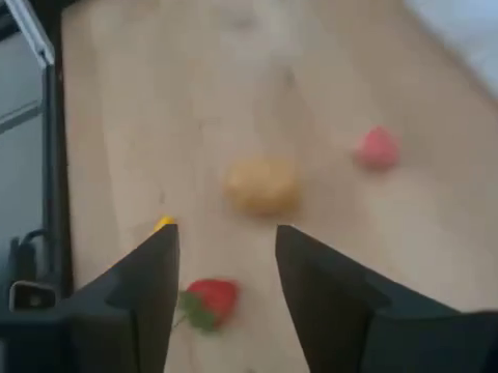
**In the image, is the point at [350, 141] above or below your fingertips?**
In the image, the point at [350, 141] is above the fingertips.

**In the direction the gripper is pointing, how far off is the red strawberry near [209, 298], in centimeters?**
8.2 centimeters or so.

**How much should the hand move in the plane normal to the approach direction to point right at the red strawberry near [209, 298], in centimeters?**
Move the gripper 0.6 centimeters to the left and 9.2 centimeters down.

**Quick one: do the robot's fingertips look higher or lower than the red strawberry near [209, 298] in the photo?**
The robot's fingertips are higher in the photo.

